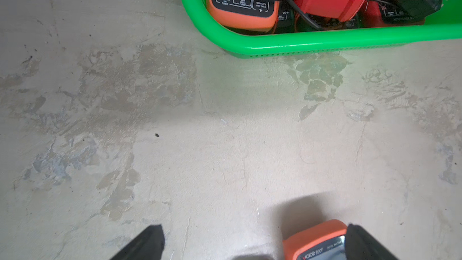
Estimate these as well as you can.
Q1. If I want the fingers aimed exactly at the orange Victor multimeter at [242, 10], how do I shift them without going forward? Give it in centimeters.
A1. 1 cm left, 10 cm up

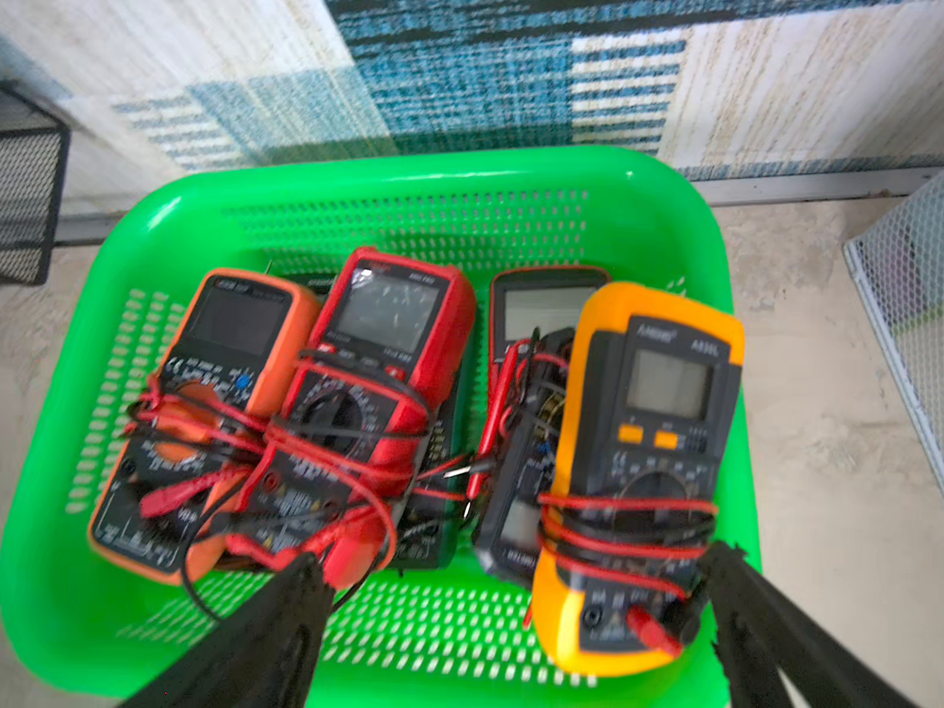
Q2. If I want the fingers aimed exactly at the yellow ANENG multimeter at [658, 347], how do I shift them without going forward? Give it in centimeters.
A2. 5 cm right, 2 cm up

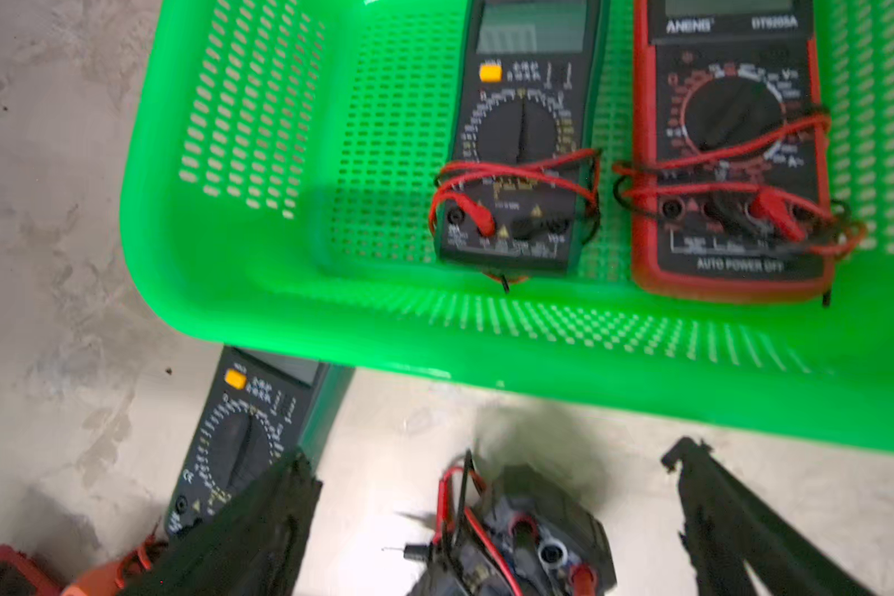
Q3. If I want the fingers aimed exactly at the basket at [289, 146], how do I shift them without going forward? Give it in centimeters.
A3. 14 cm left, 4 cm up

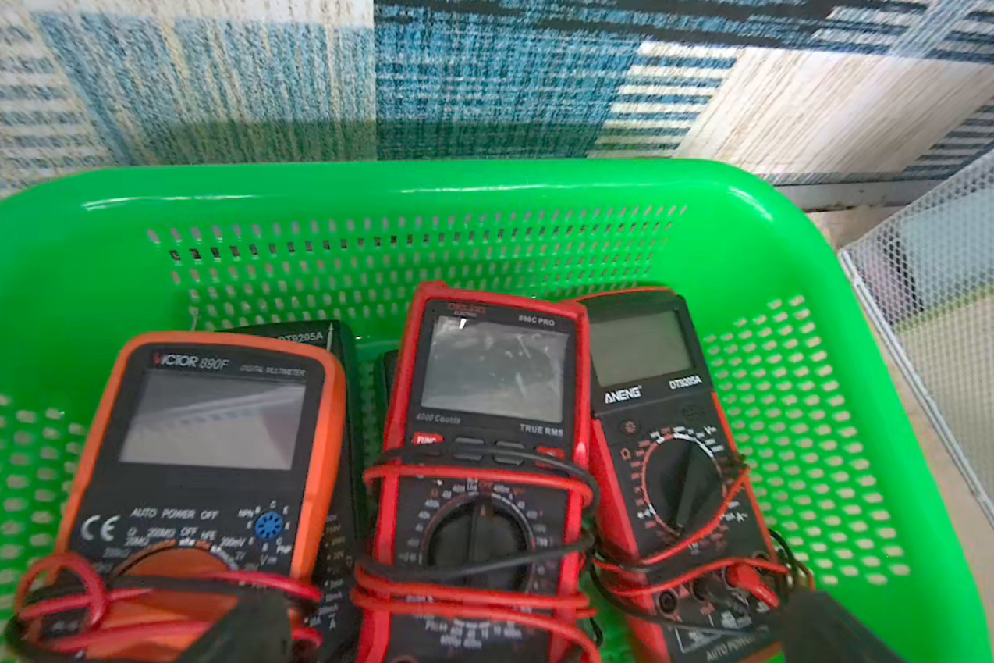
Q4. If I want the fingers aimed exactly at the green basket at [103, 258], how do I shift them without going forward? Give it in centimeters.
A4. 16 cm left, 2 cm up

